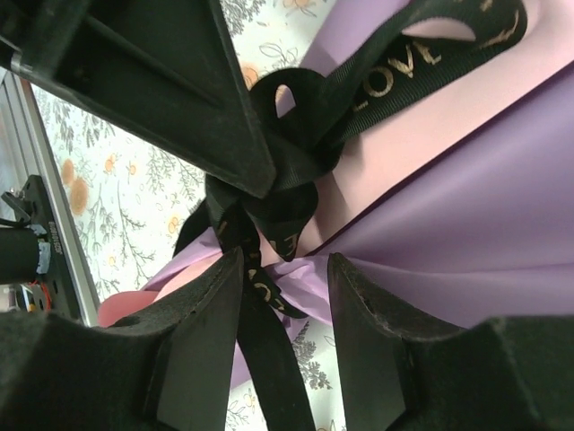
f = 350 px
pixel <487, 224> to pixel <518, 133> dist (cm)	3.3
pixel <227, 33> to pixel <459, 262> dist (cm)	12.1
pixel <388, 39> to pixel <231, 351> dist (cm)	11.5
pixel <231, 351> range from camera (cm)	11.9
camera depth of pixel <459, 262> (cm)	13.6
